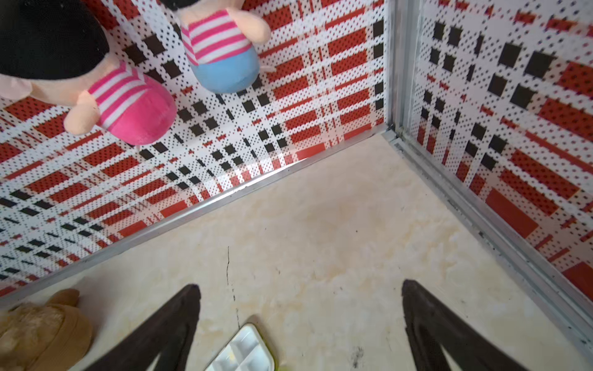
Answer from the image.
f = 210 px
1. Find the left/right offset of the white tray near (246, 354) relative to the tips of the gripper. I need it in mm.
Left by 67 mm
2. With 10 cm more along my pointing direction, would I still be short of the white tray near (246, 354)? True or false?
False
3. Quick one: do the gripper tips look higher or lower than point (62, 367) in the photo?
Higher
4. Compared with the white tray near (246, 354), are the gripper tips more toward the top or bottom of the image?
Top
